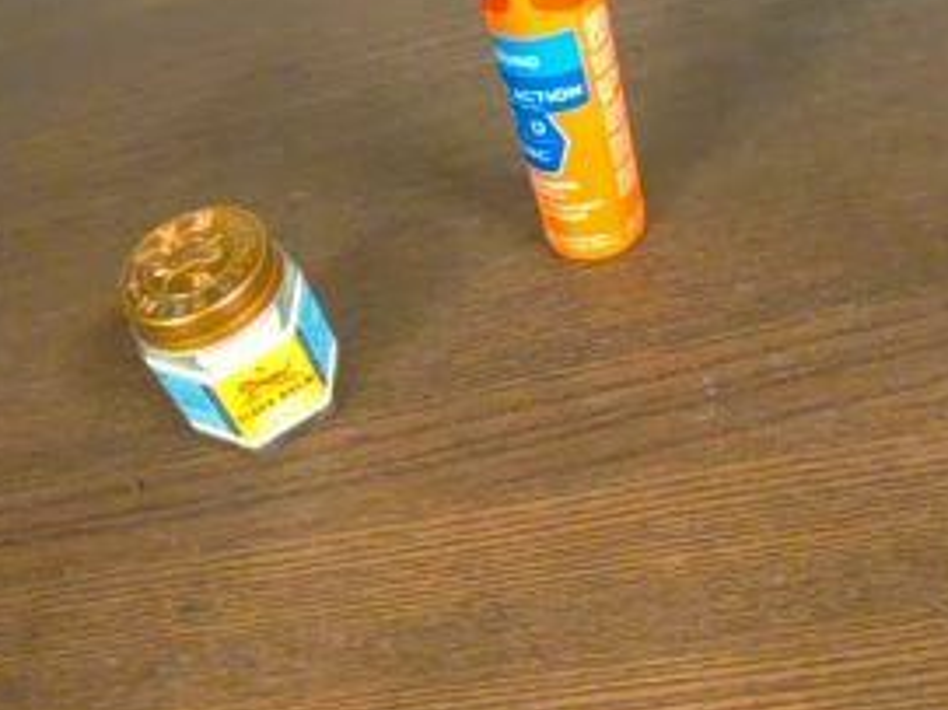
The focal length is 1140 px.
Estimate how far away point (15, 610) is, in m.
0.283
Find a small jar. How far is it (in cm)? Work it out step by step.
Location: (218, 299)
Opposite edges: (170, 220), (287, 431)
Span in pixels = √((287 - 170)² + (431 - 220)²) = 241 px
Real span ≈ 5.9 cm
Depth = focal length · real span / span in pixels = 1140 · 5.9 / 241 = 27.9 cm
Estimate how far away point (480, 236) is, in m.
0.324
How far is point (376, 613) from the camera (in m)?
0.255
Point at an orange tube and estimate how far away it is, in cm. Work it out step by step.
Location: (568, 117)
Opposite edges: (494, 37), (606, 8)
Span in pixels = √((606 - 494)² + (37 - 8)²) = 116 px
Real span ≈ 2.6 cm
Depth = focal length · real span / span in pixels = 1140 · 2.6 / 116 = 25.6 cm
